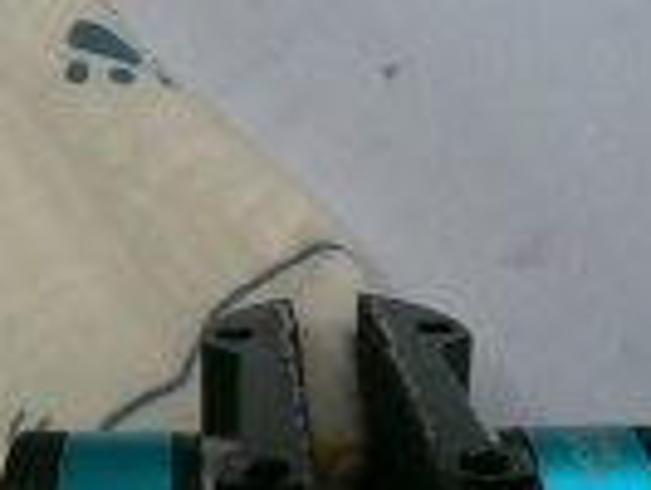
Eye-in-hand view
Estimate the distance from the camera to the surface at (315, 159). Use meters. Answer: 0.135
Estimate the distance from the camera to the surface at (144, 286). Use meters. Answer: 0.110
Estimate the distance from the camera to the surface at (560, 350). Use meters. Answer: 0.116
